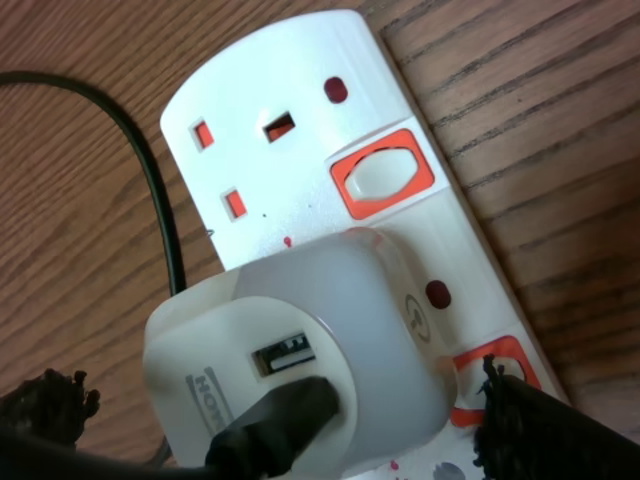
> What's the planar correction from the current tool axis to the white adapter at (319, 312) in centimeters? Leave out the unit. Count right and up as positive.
[0.6, 2.7]
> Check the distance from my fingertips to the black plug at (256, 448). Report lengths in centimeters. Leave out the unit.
3.5
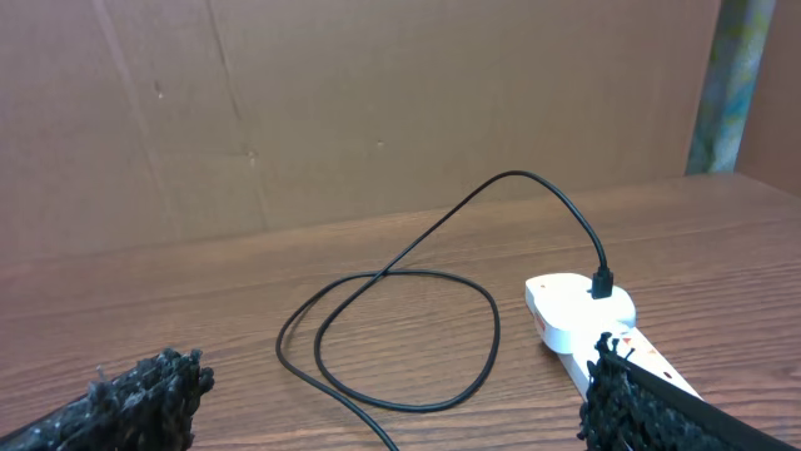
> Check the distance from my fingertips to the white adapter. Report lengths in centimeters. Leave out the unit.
24.3
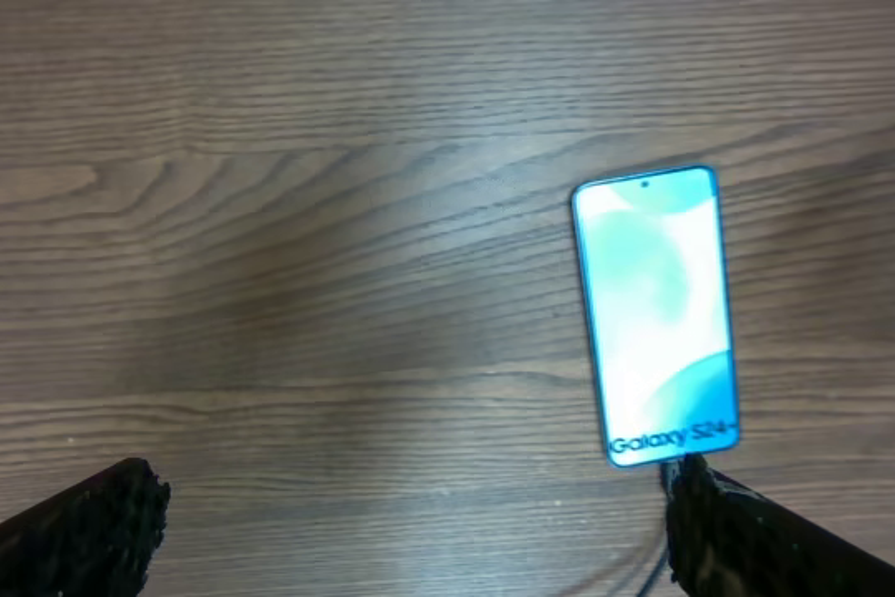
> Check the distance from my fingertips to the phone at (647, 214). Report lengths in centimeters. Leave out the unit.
23.4
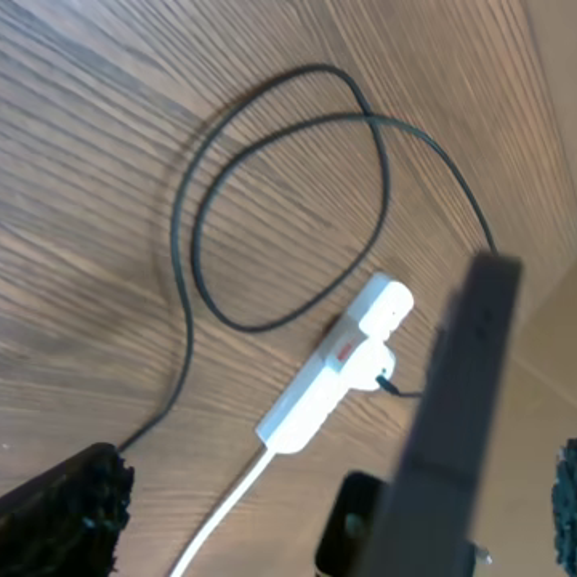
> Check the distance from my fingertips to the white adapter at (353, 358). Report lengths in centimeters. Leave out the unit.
37.8
